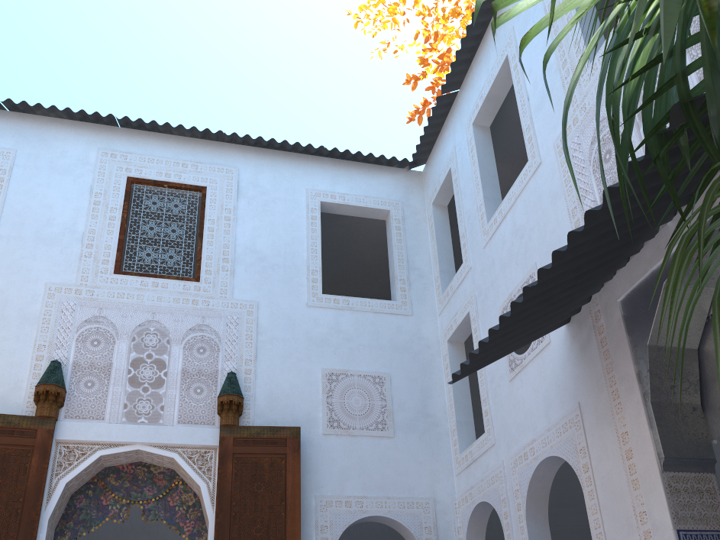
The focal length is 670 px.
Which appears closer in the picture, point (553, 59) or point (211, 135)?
point (553, 59)

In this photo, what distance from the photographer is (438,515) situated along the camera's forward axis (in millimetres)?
4738

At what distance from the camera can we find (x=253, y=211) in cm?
591

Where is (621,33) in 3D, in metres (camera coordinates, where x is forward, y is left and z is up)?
(1.83, -0.67, 0.60)

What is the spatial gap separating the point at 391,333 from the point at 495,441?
58.7 inches

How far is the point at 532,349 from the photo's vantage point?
3995 millimetres

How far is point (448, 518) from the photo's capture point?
4.74 metres

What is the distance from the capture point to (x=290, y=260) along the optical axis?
5.72 meters

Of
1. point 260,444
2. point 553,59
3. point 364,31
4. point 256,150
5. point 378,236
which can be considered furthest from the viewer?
point 364,31

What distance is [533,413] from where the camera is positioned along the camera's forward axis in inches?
153

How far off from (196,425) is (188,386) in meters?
0.31

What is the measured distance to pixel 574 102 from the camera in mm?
3924

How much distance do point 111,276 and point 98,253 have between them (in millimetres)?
230

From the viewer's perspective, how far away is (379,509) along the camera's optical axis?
4.65 metres

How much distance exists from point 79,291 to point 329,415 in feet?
6.86

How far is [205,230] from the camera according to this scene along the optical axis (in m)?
5.67

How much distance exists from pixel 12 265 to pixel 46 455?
1.57 meters

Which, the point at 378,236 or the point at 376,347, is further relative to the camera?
the point at 378,236

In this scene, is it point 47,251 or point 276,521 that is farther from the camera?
point 47,251

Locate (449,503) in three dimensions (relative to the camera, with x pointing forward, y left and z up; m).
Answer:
(4.81, -0.67, -1.74)

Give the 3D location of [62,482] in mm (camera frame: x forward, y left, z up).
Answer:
(4280, 1963, -1391)

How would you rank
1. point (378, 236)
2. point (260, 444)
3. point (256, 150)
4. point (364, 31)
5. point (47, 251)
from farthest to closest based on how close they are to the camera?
point (364, 31) > point (378, 236) > point (256, 150) > point (47, 251) > point (260, 444)

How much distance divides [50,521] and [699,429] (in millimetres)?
3865
